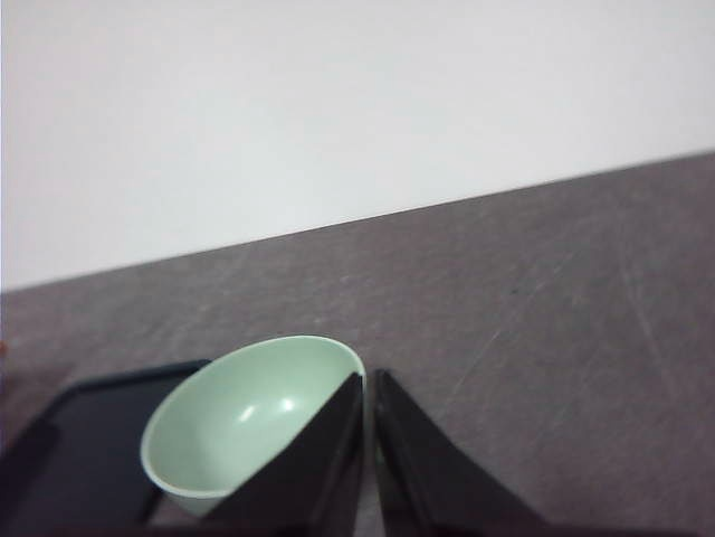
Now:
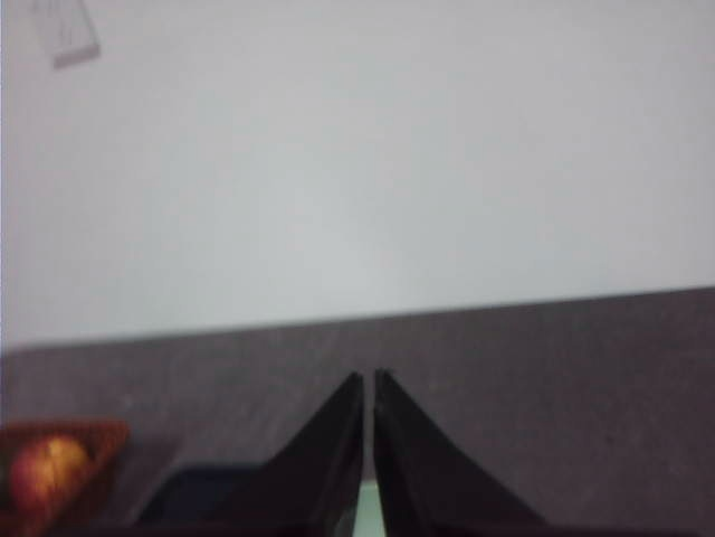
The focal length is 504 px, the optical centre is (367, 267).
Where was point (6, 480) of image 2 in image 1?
out of view
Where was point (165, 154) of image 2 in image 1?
[32, 69]
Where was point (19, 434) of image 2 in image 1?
out of view
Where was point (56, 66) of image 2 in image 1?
out of view
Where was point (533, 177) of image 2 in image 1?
[431, 64]
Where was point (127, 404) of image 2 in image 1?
[15, 343]
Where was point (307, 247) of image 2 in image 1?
[205, 164]
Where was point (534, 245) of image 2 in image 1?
[439, 139]
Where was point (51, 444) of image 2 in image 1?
out of view
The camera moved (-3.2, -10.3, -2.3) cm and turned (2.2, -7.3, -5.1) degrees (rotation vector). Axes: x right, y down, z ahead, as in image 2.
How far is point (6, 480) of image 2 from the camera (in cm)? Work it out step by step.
In image 1: out of view, so can't triangulate
Depth by eye ≈ 49.7 cm
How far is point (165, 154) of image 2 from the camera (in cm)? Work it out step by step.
In image 1: (32, 69)
Lens distortion: small
Corrected for the turn = (32, 69) rotated by (-2.2, 7.3, 5.1) degrees = (138, 80)
Disparity in y = 80 − 154 = -74 px
Pixels from centre = 80 − 267 = -187 px
Depth = (focal length × move down − pixels from centre × move ahead) / disparity = (504 × (-10.3) − (-187) × (-2.3)) / (-74) = (-5191.2 − 430.1) / (-74) = -5621.3 / (-74) = 76.0 cm
